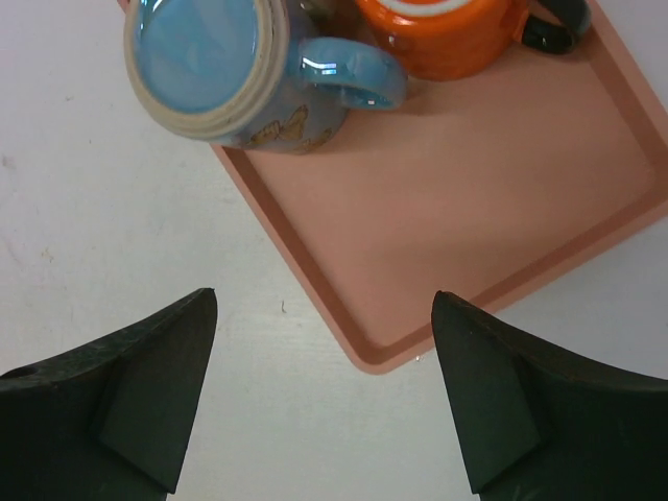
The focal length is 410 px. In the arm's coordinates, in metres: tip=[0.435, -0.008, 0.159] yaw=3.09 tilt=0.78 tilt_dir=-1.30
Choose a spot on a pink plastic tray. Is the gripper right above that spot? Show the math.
Pink plastic tray: pixel (449, 208)
Spot straight below the gripper: (388, 249)
Error right in the image: about 0.040 m
Error up in the image: about 0.029 m
Image right, in the arm's axes = (cos(yaw), sin(yaw)) = (cos(3.09), sin(3.09)) = (-0.999, 0.052)
Image up, in the arm's axes = (-sin(yaw), cos(yaw)) = (-0.052, -0.999)
Move = error right * image right + error up * image up = 0.040 * (-0.999, 0.052) + 0.029 * (-0.052, -0.999) = (-0.041, -0.027) m
New position = tip + move = (0.435, -0.008) + (-0.041, -0.027) = (0.394, -0.035) m
Length of the move = sqrt((-0.041)^2 + (-0.027)^2) = 0.049 m
Lined up (within 0.02 m)? 0.049 >= 0.02, so no
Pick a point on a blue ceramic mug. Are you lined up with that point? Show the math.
Blue ceramic mug: pixel (208, 68)
Spot straight below the gripper: (388, 249)
Error right in the image: about -0.062 m
Error up in the image: about 0.092 m
Image right, in the arm's axes = (cos(yaw), sin(yaw)) = (cos(3.09), sin(3.09)) = (-0.999, 0.052)
Image up, in the arm's axes = (-sin(yaw), cos(yaw)) = (-0.052, -0.999)
Move = error right * image right + error up * image up = -0.062 * (-0.999, 0.052) + 0.092 * (-0.052, -0.999) = (0.057, -0.095) m
New position = tip + move = (0.435, -0.008) + (0.057, -0.095) = (0.492, -0.103) m
Length of the move = sqrt(0.057^2 + (-0.095)^2) = 0.111 m
Lined up (within 0.02 m)? 0.111 >= 0.02, so no
